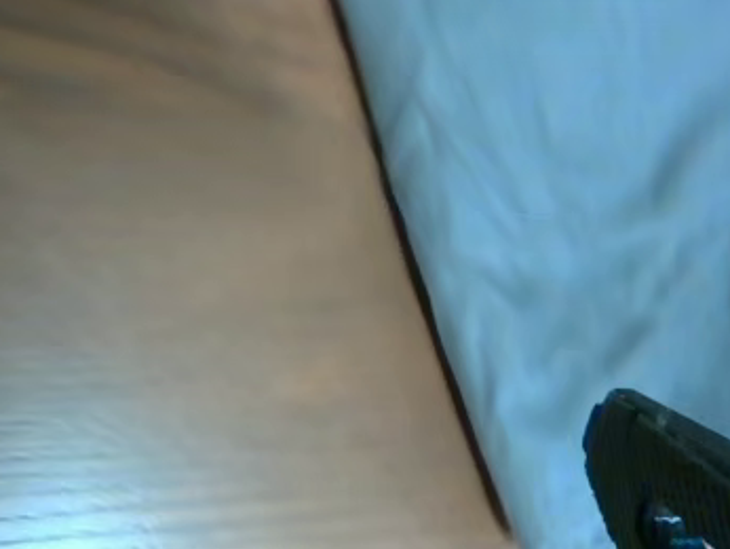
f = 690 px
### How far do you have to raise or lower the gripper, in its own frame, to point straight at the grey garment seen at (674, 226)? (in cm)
9.5 cm down.

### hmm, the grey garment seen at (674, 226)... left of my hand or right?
Right.

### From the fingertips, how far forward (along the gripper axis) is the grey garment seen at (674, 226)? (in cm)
About 22.6 cm.

